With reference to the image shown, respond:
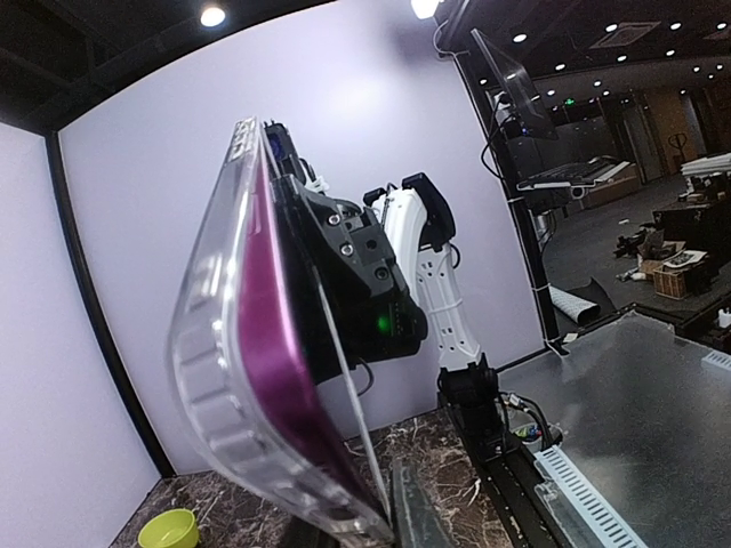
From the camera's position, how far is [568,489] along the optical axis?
40.6 cm

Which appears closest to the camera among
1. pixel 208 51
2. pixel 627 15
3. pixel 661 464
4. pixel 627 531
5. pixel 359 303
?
pixel 359 303

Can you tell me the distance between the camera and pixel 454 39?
68.2cm

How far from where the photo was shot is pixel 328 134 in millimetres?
786

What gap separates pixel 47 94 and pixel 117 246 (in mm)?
2331

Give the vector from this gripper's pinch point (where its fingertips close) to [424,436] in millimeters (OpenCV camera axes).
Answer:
(126, 251, 598)

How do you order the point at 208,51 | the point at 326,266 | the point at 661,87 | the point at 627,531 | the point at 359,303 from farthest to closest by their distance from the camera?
the point at 661,87 > the point at 208,51 > the point at 627,531 > the point at 359,303 > the point at 326,266

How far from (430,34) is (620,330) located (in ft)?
2.62

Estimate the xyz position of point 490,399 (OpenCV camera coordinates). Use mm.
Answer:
(213, 196, 576)

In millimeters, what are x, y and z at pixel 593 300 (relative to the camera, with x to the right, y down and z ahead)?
(1978, 214, 2857)

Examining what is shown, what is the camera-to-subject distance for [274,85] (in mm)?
773

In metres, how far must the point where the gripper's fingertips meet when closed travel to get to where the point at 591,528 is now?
0.43

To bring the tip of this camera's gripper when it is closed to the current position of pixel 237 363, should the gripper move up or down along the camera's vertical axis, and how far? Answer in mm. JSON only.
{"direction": "up", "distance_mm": 44}

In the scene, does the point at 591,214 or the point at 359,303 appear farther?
the point at 591,214

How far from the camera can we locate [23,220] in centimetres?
65.4

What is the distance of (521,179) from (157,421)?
3.439 ft

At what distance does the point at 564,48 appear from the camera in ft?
13.05

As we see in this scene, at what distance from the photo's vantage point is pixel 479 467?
1.766ft

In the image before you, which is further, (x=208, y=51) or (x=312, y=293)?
(x=208, y=51)

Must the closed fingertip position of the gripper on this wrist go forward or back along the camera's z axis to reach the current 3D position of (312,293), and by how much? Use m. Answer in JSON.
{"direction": "forward", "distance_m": 0.104}

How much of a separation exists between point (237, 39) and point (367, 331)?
0.78m

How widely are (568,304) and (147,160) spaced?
3095 mm

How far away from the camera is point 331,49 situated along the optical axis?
0.76 metres

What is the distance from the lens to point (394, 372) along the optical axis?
0.82 meters

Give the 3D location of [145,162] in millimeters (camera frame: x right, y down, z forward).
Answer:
(-488, -261, 795)

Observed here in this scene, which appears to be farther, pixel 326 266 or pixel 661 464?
pixel 661 464

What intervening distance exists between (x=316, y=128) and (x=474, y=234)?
1.323 ft
